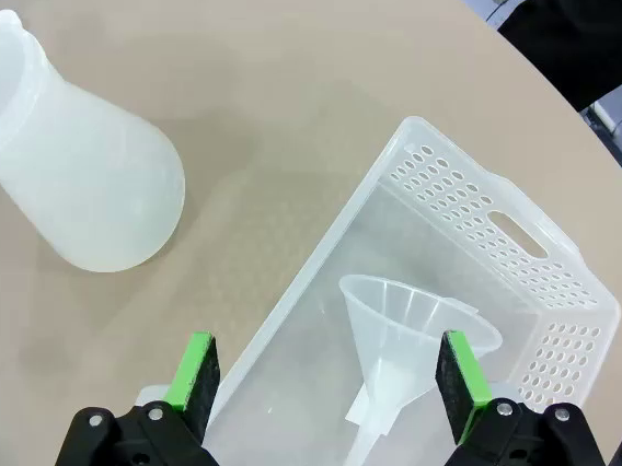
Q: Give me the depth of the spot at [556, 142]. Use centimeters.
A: Roughly 31.3 cm.
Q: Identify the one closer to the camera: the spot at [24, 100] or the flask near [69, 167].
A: That's the spot at [24, 100].
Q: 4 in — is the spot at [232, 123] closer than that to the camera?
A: No.
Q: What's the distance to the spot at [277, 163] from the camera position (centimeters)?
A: 26.8 cm, roughly.
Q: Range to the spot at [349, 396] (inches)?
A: The spot at [349, 396] sits about 10.1 in away.
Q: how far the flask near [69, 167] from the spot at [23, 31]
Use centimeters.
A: Estimated: 5.6 cm.
